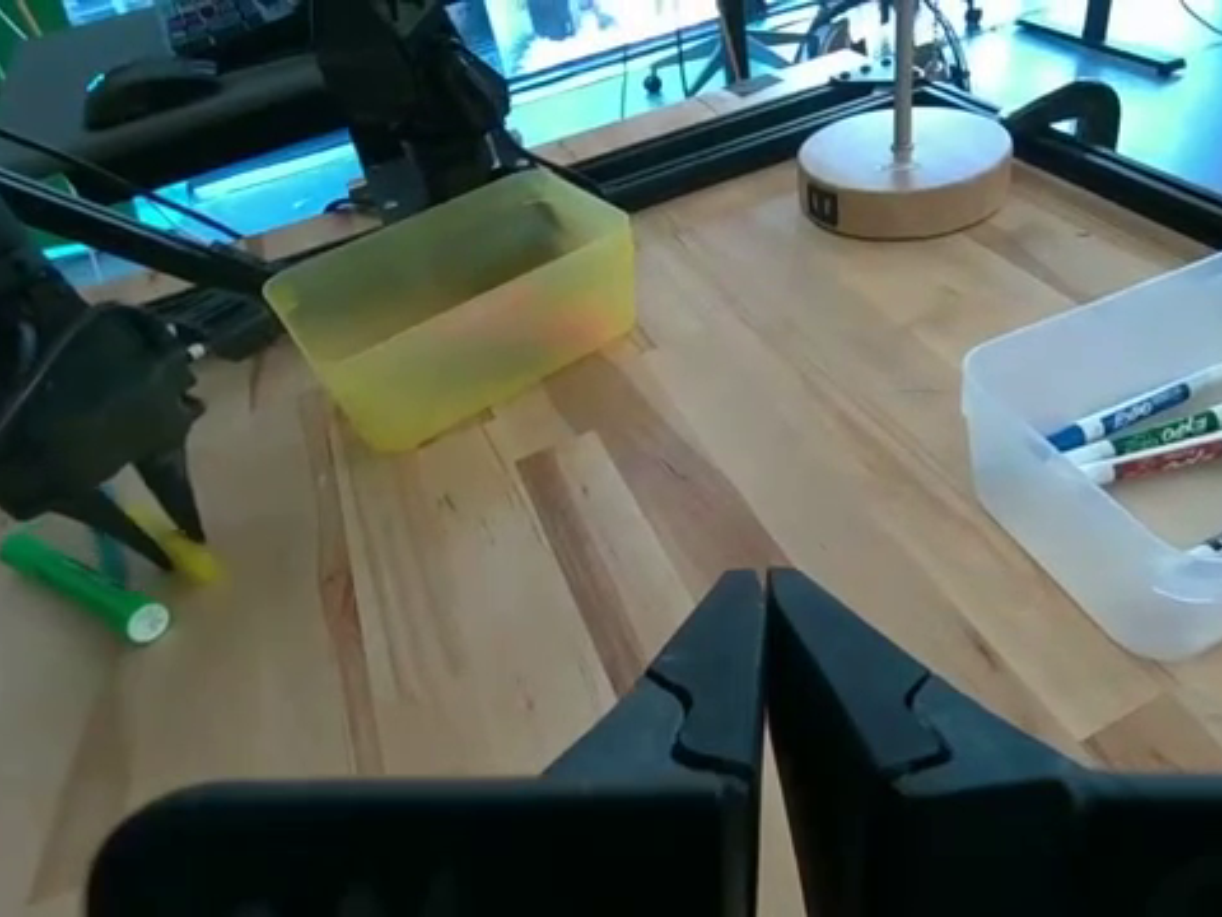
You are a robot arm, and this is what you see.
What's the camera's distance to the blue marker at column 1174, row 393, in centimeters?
Approx. 36.7 cm
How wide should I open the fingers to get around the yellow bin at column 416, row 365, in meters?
Approx. 0.182 m
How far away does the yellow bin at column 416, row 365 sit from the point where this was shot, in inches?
Approx. 16.3 in
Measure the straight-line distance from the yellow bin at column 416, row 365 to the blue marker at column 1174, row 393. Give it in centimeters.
Approx. 35.9 cm
